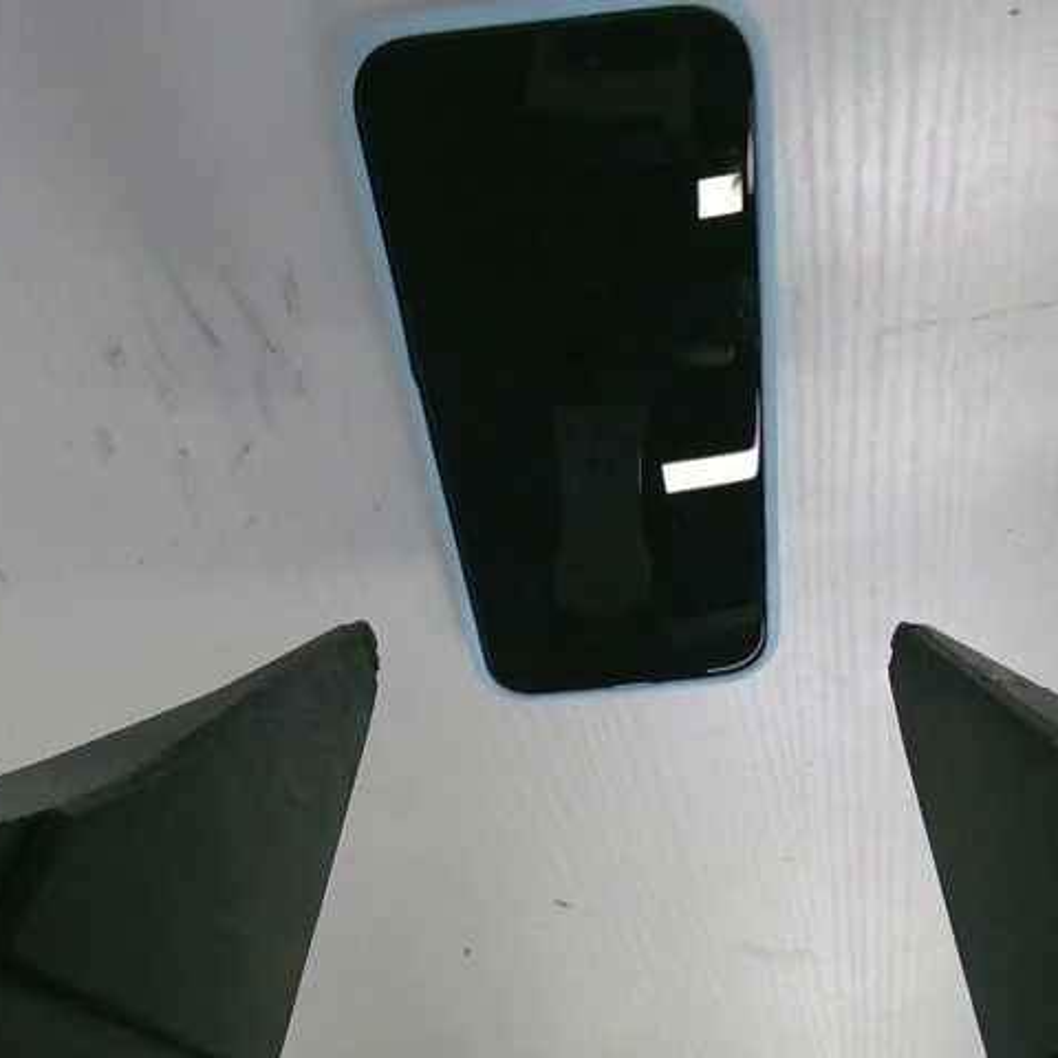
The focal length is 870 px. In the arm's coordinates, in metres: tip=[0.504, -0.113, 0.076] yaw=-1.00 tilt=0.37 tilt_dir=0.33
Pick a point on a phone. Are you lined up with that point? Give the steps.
Phone: pixel (565, 181)
Where the gripper would land: (613, 498)
Error right in the image ≈ -0.008 m
Error up in the image ≈ 0.067 m
Image right, in the arm's axes = (cos(yaw), sin(yaw)) = (cos(-1.00), sin(-1.00)) = (0.540, -0.841)
Image up, in the arm's axes = (-sin(yaw), cos(yaw)) = (0.841, 0.540)
Move = error right · image right + error up · image up = -0.008 · (0.540, -0.841) + 0.067 · (0.841, 0.540) = (0.052, 0.043) m
Target = tip + move = (0.504, -0.113) + (0.052, 0.043) = (0.556, -0.070) m
Distance to move = √(0.052² + 0.043²) = 0.067 m
Lined up (within 0.02 m)? 0.067 ≥ 0.02, so no
